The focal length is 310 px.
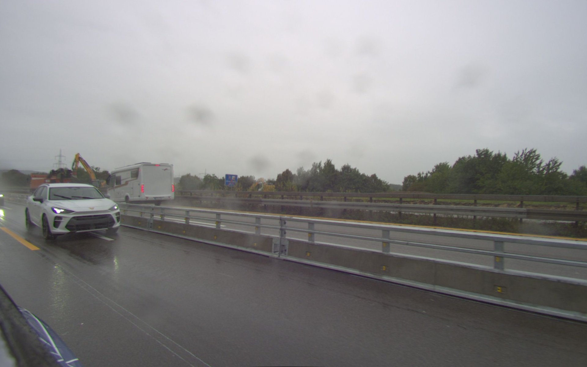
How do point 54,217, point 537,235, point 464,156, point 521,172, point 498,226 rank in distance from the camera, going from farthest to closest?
point 464,156 → point 521,172 → point 498,226 → point 54,217 → point 537,235

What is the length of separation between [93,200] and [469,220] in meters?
13.4

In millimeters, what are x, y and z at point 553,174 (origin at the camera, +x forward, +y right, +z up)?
(41751, 36160, 1040)

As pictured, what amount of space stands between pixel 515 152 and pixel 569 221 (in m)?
43.8

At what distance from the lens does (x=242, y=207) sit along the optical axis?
18.7m

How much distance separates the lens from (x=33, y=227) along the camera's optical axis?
9635 mm

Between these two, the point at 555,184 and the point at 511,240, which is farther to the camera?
the point at 555,184

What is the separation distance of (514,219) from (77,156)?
86293 millimetres

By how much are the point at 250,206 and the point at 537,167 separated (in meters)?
46.8

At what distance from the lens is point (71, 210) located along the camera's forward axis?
9.69m

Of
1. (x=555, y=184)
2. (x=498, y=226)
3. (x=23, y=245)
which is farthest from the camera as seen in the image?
(x=555, y=184)

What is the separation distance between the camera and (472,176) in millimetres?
49902

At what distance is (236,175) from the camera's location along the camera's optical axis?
5388cm

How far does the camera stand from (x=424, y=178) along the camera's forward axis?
75343 mm

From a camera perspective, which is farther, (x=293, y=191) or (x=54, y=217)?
(x=293, y=191)

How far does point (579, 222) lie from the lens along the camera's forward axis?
9572 mm

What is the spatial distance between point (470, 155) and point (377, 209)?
48245 millimetres

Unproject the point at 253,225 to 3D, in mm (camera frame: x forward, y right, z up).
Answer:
(11378, -1308, -1565)

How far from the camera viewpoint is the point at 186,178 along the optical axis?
66.2 feet

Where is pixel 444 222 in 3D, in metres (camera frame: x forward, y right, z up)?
(11.23, 5.73, -1.42)

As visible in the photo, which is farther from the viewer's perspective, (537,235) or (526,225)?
(526,225)

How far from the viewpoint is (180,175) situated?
65.4ft

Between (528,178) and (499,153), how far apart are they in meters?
5.81
